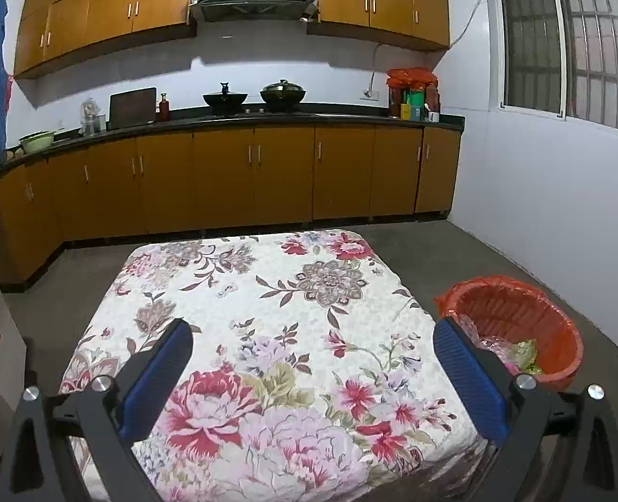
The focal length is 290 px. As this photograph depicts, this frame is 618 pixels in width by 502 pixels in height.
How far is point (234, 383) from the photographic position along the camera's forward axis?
0.321 meters

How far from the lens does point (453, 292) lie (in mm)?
497

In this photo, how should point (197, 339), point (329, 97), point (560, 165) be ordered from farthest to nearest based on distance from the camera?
point (329, 97)
point (560, 165)
point (197, 339)

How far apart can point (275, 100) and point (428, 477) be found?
80.01 inches

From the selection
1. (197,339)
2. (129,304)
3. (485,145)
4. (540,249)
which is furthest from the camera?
(485,145)

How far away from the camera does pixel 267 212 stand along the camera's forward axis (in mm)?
1903

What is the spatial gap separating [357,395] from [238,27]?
2.455 meters

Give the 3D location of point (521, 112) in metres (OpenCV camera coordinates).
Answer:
(1.351, -0.870, 1.333)

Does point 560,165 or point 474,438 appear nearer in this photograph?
point 474,438

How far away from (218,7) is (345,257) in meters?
1.959

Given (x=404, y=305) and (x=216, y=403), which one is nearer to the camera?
(x=216, y=403)

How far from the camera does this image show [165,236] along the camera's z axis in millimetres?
1849

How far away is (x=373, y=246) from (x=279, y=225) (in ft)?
2.146

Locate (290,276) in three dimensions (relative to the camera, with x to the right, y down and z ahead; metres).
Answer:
(-0.035, 0.047, 0.545)

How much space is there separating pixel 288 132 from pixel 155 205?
3.206 feet

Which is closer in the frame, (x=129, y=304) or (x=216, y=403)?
(x=216, y=403)

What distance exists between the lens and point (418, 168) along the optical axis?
198.9 cm

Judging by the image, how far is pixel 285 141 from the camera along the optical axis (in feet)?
5.646

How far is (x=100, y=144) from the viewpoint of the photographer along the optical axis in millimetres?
1430

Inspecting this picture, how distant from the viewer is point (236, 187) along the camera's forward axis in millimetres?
1783

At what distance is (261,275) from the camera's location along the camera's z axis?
548mm

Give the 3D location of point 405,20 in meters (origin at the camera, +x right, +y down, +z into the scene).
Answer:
(0.728, -1.752, 1.623)

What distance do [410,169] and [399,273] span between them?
0.880 meters
